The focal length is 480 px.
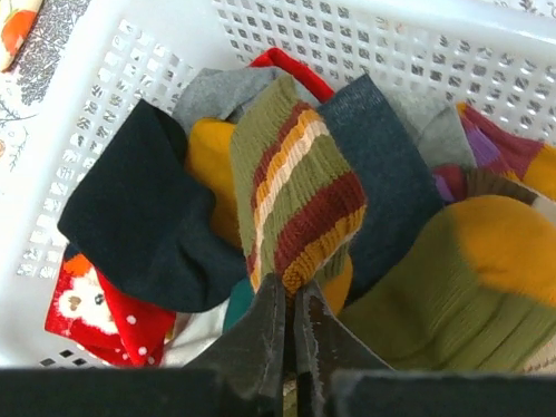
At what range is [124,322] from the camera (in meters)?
0.266

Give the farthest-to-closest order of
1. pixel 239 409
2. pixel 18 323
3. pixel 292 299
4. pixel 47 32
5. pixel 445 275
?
pixel 47 32, pixel 18 323, pixel 445 275, pixel 292 299, pixel 239 409

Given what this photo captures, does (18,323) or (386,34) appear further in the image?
(18,323)

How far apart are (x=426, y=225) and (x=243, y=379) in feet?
0.551

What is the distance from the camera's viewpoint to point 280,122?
16.9 centimetres

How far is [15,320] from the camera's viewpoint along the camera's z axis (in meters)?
0.280

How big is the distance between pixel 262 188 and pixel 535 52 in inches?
5.58

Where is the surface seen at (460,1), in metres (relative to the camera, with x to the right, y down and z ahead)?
(0.083, -0.093, 0.217)

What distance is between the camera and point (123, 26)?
11.32 inches

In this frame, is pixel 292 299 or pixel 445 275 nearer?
pixel 292 299

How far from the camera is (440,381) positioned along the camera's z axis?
3.3 cm

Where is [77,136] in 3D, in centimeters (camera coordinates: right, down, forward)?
(-11.8, -4.2, 29.0)

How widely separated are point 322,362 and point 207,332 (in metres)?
0.228

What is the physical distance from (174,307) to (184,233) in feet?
0.144

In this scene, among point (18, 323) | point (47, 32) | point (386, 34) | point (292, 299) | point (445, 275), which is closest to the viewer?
point (292, 299)

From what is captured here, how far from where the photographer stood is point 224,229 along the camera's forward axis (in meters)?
0.311

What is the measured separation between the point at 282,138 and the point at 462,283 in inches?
3.95

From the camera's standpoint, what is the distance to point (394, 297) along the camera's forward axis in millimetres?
215

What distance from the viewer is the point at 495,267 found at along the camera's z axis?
0.651 ft

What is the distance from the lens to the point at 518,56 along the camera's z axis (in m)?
0.216

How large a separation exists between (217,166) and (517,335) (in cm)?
20.3

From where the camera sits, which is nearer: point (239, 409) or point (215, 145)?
point (239, 409)

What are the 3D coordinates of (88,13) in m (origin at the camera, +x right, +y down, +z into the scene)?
(-0.107, -0.110, 0.279)
